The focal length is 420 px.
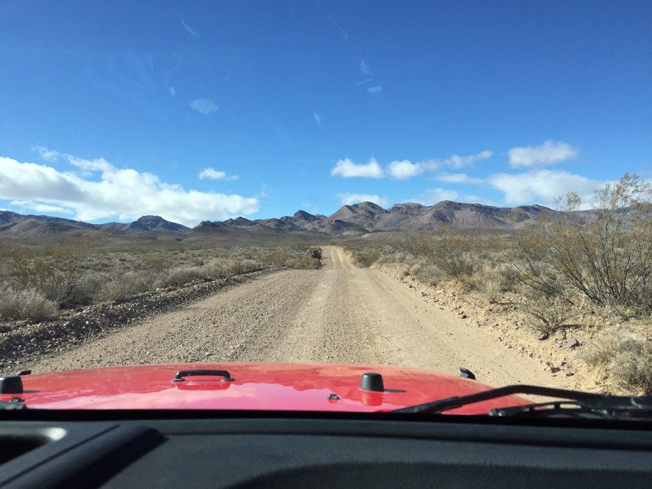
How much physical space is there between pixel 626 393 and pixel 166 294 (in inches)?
501

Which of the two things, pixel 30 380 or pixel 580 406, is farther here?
pixel 30 380

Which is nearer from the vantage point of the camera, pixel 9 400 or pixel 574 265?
pixel 9 400

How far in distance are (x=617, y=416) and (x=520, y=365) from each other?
5.59 meters

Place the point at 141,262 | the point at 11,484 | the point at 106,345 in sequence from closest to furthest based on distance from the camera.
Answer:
1. the point at 11,484
2. the point at 106,345
3. the point at 141,262

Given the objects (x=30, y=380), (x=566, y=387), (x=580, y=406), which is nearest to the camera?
(x=580, y=406)

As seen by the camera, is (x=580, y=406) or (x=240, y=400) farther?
(x=240, y=400)

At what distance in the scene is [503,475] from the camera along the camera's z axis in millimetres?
1627

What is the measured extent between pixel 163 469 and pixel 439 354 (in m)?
6.87

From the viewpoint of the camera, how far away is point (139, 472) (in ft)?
5.02

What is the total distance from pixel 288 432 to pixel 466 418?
0.86 m

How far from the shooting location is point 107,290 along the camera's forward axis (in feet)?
43.3

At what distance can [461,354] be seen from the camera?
7750mm

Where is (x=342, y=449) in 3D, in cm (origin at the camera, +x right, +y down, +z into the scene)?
(7, 86, 175)

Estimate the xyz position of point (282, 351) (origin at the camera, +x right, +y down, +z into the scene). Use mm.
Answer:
(-828, 2038, 7945)

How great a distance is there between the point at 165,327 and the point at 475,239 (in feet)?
45.0

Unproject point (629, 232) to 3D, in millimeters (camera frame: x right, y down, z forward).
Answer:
(6415, -249, 8844)

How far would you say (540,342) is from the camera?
7969 mm

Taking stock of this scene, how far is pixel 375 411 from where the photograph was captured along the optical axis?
85.2 inches

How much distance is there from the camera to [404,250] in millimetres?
33688

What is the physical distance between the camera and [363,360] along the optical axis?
750cm

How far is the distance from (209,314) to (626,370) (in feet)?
30.5

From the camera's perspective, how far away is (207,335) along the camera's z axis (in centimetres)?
909
